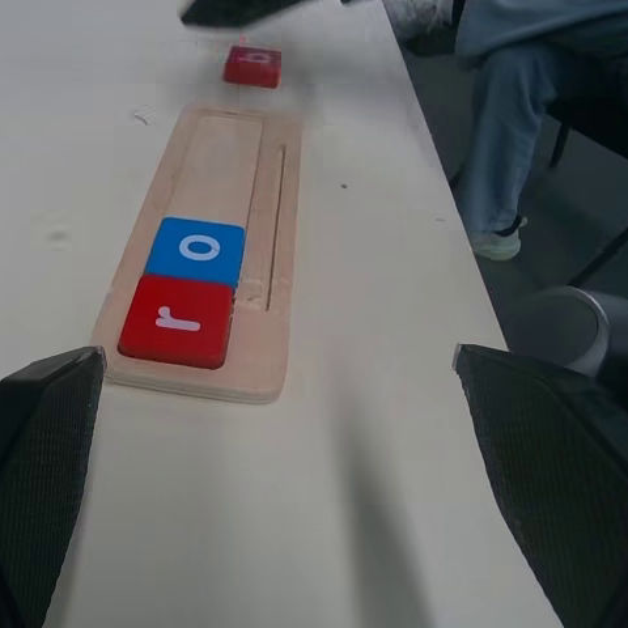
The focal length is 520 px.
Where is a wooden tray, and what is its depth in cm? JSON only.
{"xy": [229, 169], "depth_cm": 20.5}
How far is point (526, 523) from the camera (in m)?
0.08
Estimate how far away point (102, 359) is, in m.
0.11
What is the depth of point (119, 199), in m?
0.19
